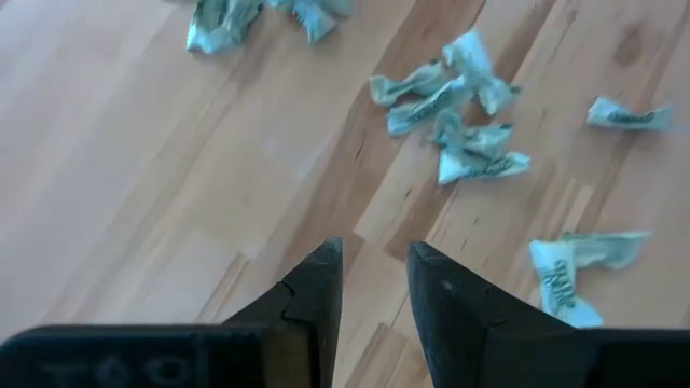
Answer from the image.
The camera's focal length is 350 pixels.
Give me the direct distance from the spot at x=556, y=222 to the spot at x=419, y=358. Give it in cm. 13.2
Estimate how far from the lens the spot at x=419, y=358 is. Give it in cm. 22.3
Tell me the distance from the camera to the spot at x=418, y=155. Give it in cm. 23.6
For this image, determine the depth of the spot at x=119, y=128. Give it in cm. 22.0
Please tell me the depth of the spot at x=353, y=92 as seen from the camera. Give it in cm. 23.6
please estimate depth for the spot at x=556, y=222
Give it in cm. 24.0
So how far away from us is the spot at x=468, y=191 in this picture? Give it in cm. 23.6
